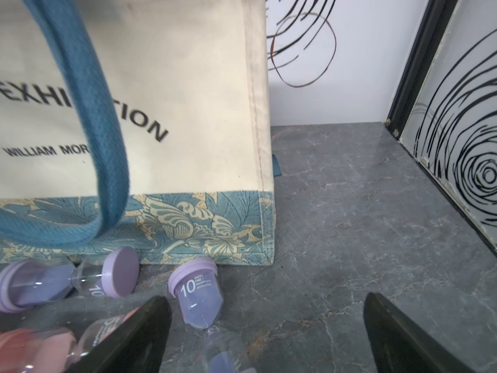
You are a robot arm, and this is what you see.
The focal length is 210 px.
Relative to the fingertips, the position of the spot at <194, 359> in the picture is lower.
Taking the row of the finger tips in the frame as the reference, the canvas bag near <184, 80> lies above it.
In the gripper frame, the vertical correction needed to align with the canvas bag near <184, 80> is 84 millimeters up.
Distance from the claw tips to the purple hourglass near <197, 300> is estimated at 100 millimeters.
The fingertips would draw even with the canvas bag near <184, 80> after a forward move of 76 millimeters.
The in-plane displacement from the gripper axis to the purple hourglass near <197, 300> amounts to 57 millimeters to the left and 66 millimeters down.
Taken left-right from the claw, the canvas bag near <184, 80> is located 51 millimeters to the left.
